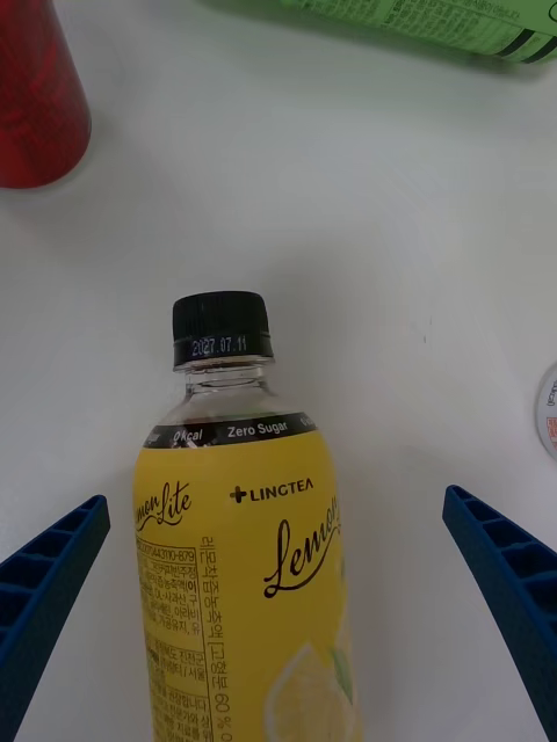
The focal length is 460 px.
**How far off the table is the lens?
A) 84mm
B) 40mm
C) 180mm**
C)

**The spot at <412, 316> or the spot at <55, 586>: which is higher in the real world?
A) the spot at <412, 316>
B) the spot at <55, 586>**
B)

